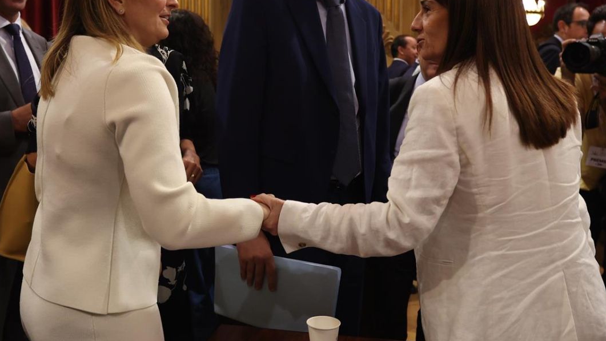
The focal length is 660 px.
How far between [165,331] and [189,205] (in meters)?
1.16

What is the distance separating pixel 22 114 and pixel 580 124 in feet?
4.98

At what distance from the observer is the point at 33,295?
4.11 ft

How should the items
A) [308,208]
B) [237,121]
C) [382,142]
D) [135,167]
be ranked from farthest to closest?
1. [382,142]
2. [237,121]
3. [308,208]
4. [135,167]

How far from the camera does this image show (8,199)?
168 cm

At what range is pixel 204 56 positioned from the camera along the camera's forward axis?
9.33 feet

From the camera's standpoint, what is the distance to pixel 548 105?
1267mm

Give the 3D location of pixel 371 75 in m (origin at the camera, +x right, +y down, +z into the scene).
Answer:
(0.21, -0.28, 1.97)

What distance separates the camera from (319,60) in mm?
1817

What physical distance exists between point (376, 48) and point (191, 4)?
352cm

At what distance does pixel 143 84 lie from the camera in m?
1.14

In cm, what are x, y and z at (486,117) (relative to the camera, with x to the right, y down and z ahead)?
(34, -10, 123)

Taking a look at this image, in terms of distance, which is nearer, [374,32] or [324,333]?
[324,333]

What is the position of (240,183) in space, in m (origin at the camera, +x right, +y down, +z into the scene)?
(-0.17, 0.03, 1.79)

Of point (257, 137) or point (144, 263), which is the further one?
point (257, 137)

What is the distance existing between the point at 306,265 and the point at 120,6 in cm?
70

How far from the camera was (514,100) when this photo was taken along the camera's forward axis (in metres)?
1.24

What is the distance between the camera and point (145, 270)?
1240 millimetres

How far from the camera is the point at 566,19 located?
13.5ft

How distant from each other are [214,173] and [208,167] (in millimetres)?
38

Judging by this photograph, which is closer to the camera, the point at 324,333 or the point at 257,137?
the point at 324,333

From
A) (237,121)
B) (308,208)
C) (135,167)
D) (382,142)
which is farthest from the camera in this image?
(382,142)

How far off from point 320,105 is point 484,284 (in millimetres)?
758
